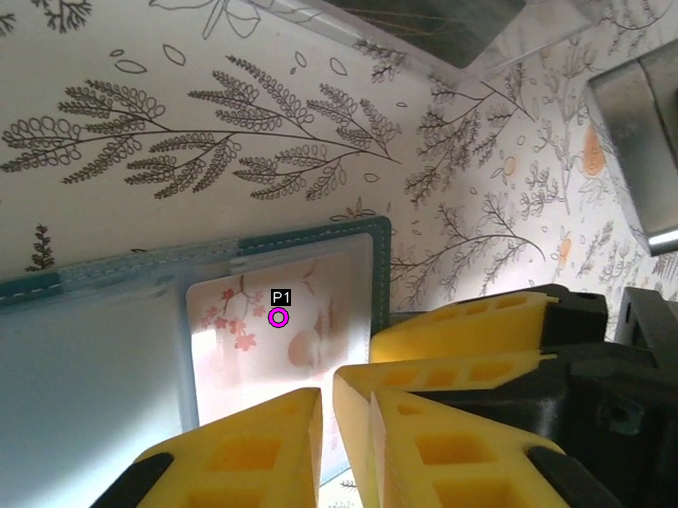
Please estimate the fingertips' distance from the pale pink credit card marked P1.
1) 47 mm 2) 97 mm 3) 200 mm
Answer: 1
